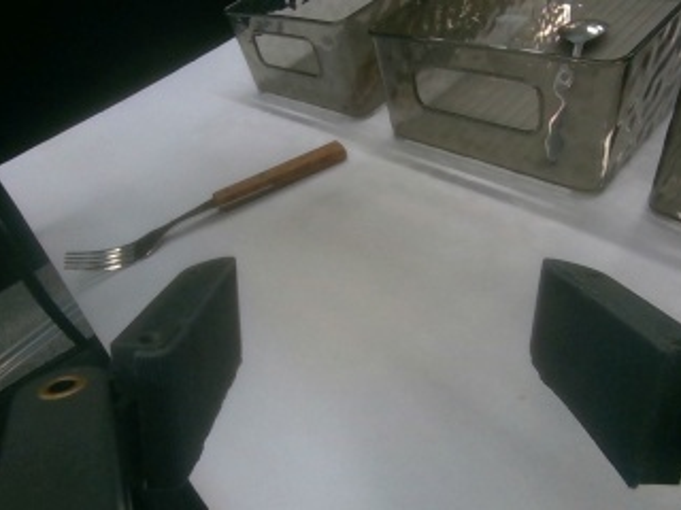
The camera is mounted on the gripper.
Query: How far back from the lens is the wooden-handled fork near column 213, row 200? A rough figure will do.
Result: about 318 mm
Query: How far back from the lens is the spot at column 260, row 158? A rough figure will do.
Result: about 363 mm
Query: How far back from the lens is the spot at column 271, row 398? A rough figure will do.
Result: about 214 mm
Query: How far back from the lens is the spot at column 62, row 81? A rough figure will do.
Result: about 1052 mm
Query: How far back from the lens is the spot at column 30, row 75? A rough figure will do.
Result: about 1011 mm
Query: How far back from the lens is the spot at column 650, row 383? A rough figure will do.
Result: about 68 mm
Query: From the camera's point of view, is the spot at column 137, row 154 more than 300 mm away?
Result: yes
